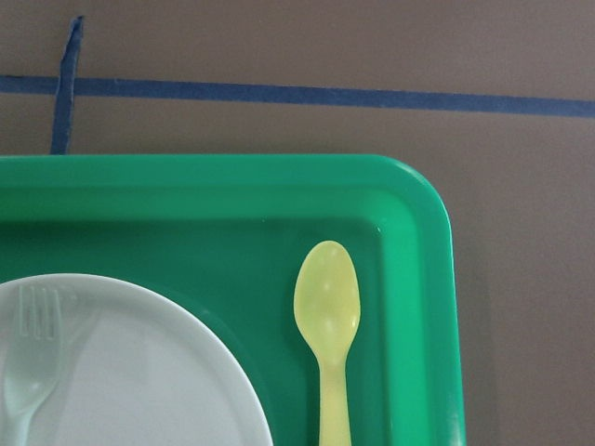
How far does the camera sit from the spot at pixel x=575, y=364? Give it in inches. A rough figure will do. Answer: 9 in
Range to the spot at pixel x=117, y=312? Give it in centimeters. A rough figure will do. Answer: 20 cm
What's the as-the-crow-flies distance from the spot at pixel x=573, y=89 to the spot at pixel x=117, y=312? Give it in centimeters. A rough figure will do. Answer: 27 cm
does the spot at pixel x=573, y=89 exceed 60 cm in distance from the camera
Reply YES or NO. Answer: NO
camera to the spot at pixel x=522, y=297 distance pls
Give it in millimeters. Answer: 225 mm
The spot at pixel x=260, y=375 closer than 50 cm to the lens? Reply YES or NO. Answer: YES
